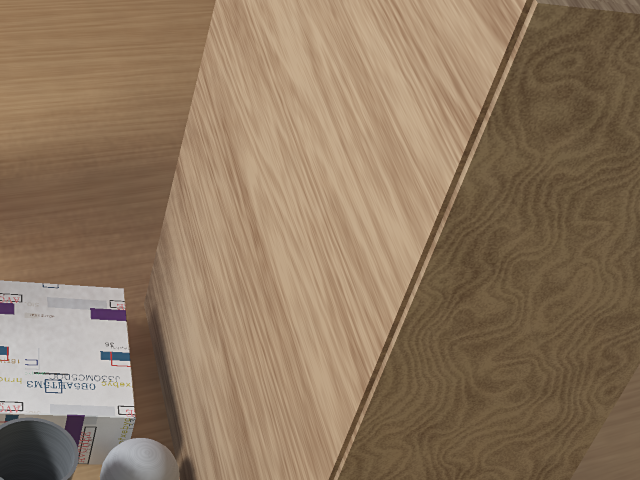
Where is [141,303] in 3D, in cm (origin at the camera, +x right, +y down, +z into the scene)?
(-18.0, 6.4, 127.1)

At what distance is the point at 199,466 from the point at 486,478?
322 millimetres

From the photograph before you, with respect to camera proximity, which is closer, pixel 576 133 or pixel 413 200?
pixel 576 133

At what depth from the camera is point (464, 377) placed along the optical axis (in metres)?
0.74

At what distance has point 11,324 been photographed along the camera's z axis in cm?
111.5

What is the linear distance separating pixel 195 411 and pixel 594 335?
43.7 centimetres

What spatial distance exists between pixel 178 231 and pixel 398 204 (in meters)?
0.49

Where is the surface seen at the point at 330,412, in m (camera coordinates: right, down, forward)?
(0.006, 0.106, 0.778)

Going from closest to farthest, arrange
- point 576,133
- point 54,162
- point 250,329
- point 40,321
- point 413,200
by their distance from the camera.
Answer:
point 576,133
point 413,200
point 250,329
point 40,321
point 54,162

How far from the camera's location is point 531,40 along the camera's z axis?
1.896 ft

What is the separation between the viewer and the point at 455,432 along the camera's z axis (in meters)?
0.77

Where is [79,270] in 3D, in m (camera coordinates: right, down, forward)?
(-0.245, 0.031, 1.283)

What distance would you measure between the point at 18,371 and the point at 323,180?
0.41 metres

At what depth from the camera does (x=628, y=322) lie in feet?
2.42

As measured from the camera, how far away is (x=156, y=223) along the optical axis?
1370mm

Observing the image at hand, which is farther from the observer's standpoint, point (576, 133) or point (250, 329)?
point (250, 329)

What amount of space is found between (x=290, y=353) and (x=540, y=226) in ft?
0.81

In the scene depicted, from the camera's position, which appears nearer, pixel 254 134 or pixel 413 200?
pixel 413 200

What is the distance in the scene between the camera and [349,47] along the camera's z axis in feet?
2.52

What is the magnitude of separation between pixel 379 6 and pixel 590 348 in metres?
0.24

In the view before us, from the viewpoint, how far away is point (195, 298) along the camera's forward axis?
1085mm

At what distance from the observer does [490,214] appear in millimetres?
649

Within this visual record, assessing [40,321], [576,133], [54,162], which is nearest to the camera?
[576,133]
